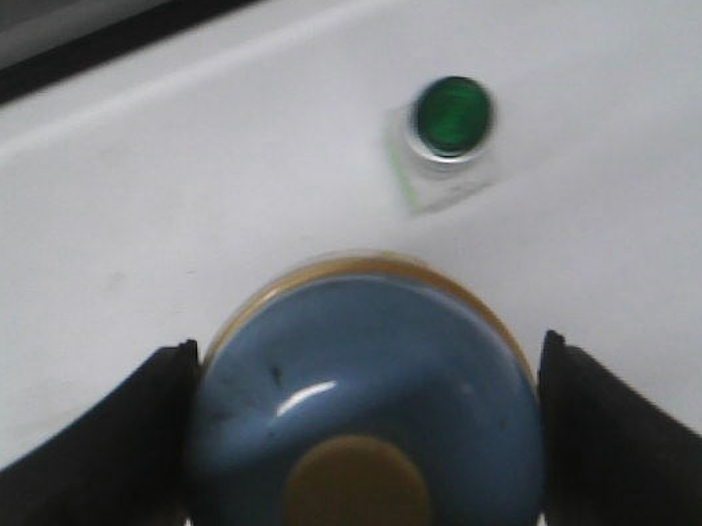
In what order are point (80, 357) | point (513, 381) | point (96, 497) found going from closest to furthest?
1. point (96, 497)
2. point (513, 381)
3. point (80, 357)

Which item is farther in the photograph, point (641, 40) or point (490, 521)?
point (641, 40)

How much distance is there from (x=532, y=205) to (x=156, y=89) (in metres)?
0.15

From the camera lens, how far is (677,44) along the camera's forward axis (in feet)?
0.85

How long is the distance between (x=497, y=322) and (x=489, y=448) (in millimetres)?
123

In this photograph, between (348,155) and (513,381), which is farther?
(348,155)

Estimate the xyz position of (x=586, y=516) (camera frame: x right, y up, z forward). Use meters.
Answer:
(0.033, -0.035, 0.092)

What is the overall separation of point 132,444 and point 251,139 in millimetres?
189

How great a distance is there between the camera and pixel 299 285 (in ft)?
0.33

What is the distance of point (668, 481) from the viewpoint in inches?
2.76

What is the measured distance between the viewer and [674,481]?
0.229 feet

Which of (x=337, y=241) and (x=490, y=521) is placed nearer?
(x=490, y=521)

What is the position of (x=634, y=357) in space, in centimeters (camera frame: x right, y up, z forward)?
(10.8, -3.6, 25.0)

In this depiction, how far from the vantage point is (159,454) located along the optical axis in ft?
0.30

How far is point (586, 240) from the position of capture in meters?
0.25

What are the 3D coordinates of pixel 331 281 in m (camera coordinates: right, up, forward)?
(-0.003, -0.003, 0.097)

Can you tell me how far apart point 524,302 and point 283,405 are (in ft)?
0.59

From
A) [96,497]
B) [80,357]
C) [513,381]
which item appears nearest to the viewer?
[96,497]

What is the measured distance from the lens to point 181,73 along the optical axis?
0.852 ft

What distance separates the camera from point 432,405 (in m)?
0.09

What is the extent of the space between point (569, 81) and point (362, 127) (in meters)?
0.08

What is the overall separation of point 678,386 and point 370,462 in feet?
0.68

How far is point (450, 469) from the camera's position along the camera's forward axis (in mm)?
86
